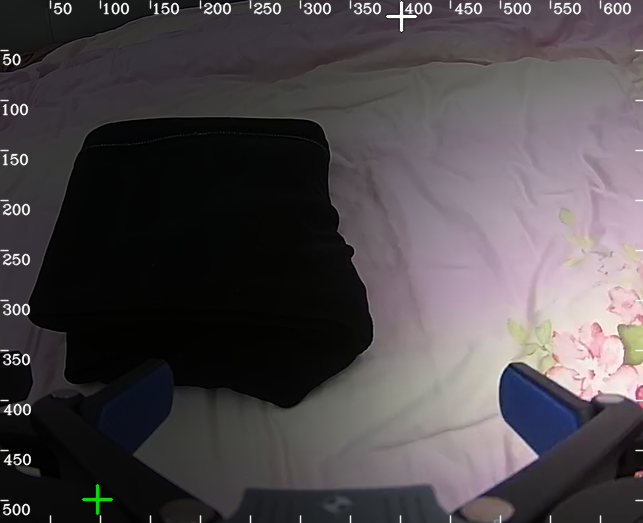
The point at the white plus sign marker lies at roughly 0.704 m from the camera.
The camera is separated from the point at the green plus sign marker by 0.057 m.
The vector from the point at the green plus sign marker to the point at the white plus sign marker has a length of 0.777 m.
